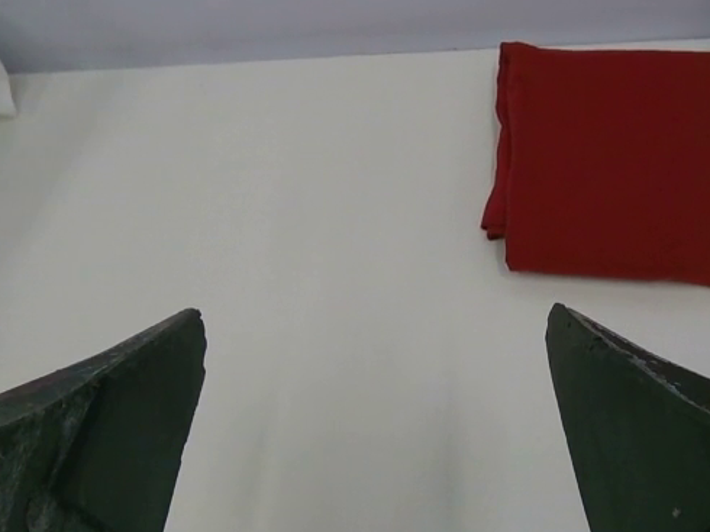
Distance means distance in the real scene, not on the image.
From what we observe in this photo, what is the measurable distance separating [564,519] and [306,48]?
479 millimetres

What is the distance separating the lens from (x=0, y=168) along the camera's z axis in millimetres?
530

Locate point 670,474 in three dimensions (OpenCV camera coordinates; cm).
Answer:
(4.8, 3.2, 8.5)

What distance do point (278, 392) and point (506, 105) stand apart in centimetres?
27.0

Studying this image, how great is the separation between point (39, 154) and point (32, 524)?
53.6cm

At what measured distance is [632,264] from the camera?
336 millimetres

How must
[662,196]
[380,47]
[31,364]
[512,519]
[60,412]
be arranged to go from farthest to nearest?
[380,47] > [31,364] > [662,196] > [512,519] > [60,412]

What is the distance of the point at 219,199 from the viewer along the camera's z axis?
0.46 metres

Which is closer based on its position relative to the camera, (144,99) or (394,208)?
(394,208)

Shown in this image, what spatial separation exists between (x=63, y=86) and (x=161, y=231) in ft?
0.90

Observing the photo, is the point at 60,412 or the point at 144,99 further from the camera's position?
the point at 144,99

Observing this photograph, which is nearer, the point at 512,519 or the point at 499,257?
the point at 512,519

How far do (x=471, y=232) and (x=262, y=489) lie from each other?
209mm

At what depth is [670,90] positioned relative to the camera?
1.334 ft

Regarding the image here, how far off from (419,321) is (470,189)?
11.7cm

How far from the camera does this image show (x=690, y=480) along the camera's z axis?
0.260 feet

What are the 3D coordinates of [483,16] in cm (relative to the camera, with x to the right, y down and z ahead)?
(12.1, -23.5, 51.8)

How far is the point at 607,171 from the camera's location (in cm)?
37.0

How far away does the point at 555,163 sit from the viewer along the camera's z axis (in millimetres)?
381

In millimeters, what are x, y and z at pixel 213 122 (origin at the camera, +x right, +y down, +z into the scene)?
(-127, -130, 517)

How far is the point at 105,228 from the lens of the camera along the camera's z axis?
1.501ft

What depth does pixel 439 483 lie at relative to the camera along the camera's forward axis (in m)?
0.30

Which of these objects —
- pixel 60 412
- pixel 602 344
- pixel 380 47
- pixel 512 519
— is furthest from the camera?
pixel 380 47
